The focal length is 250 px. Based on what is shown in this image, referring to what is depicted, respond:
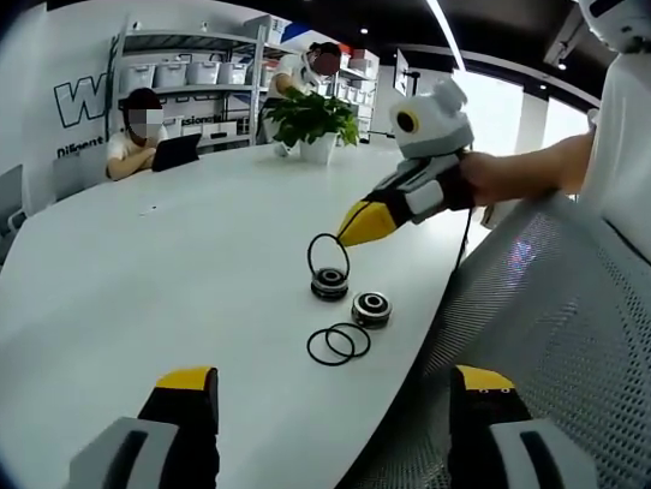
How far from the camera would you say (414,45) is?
3.783 metres

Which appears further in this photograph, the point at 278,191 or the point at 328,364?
the point at 278,191

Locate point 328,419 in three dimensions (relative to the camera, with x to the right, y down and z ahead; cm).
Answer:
(0.0, 13.3, 16.0)

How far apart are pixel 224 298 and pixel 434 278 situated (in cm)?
27.9

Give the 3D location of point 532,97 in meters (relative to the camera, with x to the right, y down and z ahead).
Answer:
(4.345, -3.255, 3.356)

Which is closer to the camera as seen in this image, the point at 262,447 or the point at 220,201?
the point at 262,447

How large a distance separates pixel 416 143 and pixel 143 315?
35.0 centimetres

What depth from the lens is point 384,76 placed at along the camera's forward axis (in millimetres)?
4970

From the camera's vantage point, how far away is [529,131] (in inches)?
146.28

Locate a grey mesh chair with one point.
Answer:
(565, 324)

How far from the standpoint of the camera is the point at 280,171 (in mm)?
809

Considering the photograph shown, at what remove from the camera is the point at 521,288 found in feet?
0.632

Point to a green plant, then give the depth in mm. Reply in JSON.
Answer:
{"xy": [310, 118], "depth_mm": 845}

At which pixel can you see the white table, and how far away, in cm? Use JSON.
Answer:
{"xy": [145, 288], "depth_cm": 26.4}

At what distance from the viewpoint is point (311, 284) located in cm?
29.1

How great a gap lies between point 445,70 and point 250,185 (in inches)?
234.87

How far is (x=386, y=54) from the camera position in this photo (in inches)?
180.95

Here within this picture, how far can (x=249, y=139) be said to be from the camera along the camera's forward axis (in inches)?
103.19

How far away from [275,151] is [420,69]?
5580 mm

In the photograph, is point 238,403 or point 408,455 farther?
point 238,403
